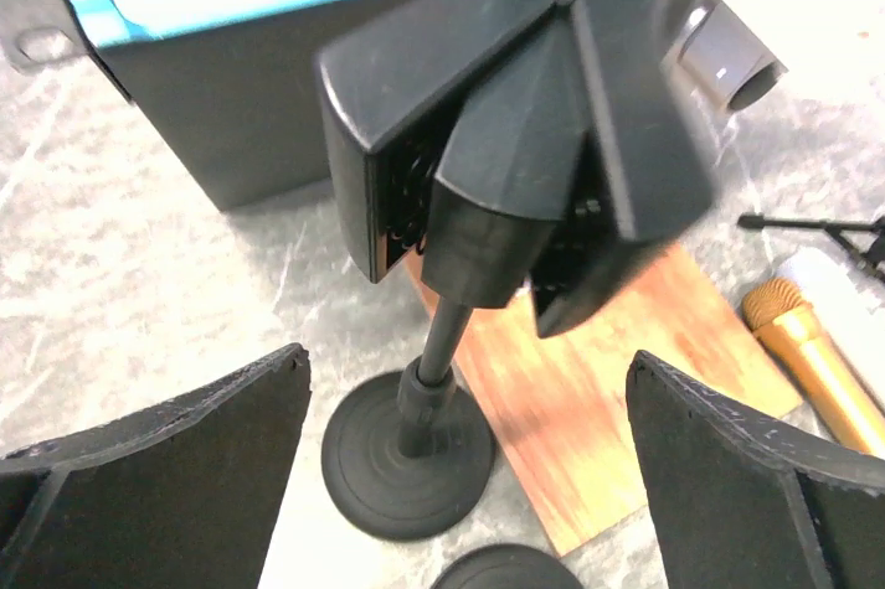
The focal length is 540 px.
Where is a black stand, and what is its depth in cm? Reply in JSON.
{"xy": [405, 499], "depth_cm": 33.4}
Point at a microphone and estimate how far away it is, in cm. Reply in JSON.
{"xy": [778, 310], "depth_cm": 40.5}
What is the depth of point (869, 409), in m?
0.38
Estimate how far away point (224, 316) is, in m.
0.39
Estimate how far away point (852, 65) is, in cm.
64.2
